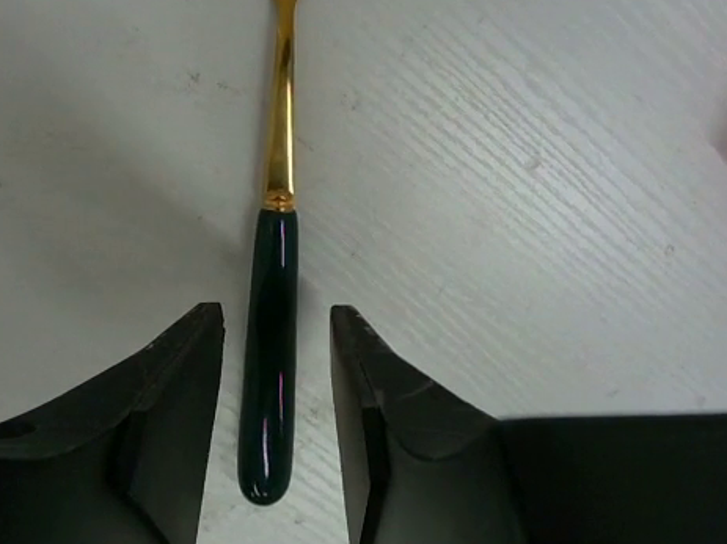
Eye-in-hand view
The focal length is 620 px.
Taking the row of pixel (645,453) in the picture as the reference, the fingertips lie above it.
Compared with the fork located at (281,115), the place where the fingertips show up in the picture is lower.
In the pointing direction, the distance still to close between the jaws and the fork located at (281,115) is 1.5 in.
